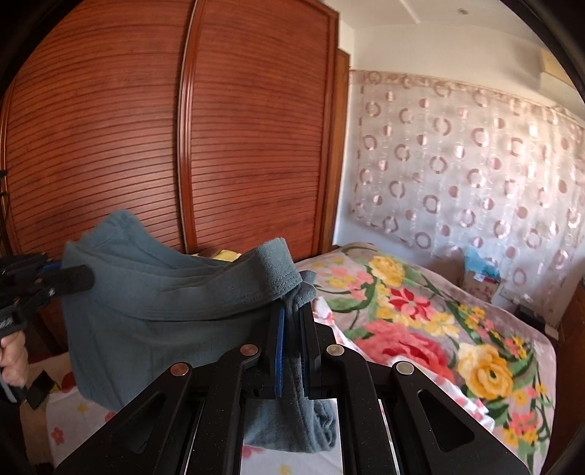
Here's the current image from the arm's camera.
For point (412, 235) and the bed seen at (421, 329), how much farther from the camera is the first?

approx. 0.986 m

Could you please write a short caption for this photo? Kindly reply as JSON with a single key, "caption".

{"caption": "A robot gripper holds up a grey-green cloth in a room with floral bedding and sheer patterned curtains."}

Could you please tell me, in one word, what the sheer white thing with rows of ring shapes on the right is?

Curtain

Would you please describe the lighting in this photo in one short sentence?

Bright light comes through the window on the right, while the left side is darker.

Distance of point (269, 102) from camera < 1 m?

yes

point (336, 125) or point (348, 232) nearer to camera

point (336, 125)

